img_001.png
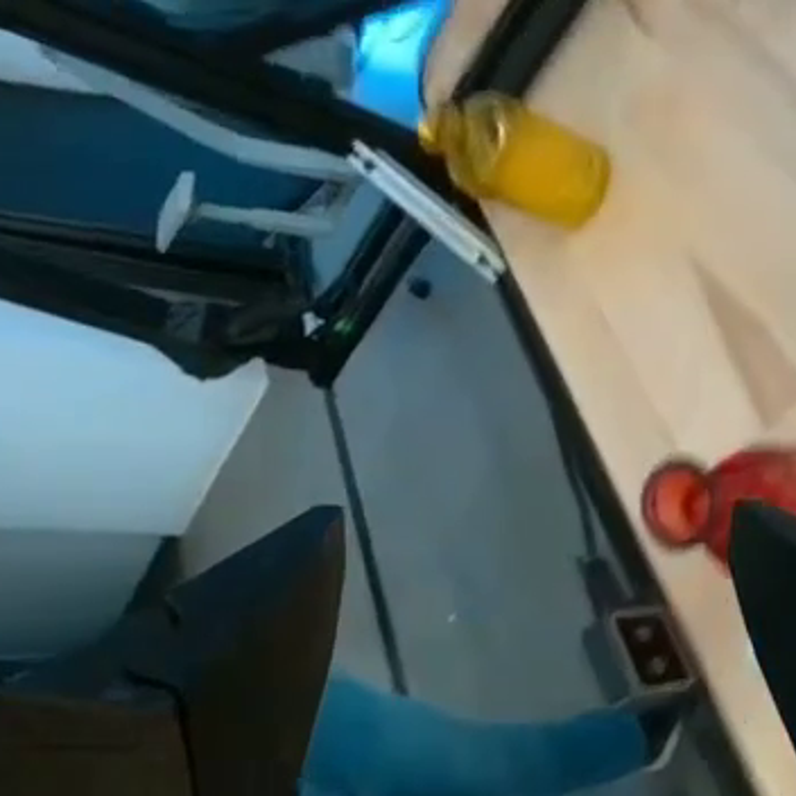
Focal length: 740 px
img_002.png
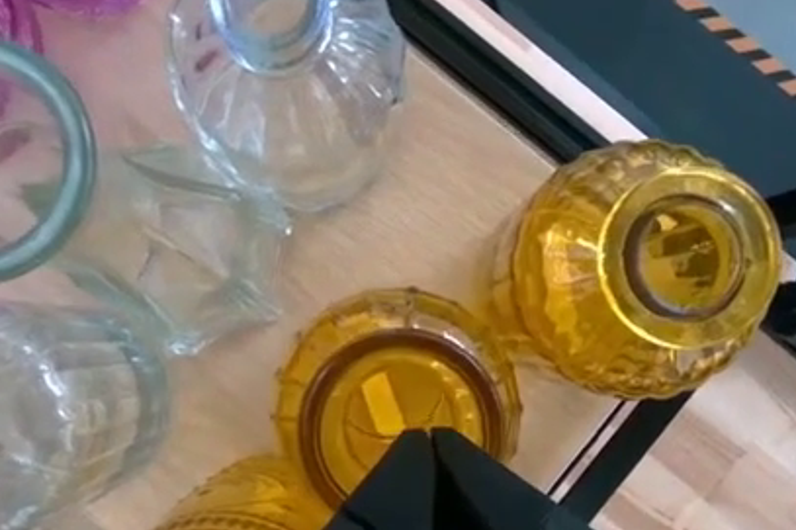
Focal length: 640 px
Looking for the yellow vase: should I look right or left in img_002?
Right
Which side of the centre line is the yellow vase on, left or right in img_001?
Right
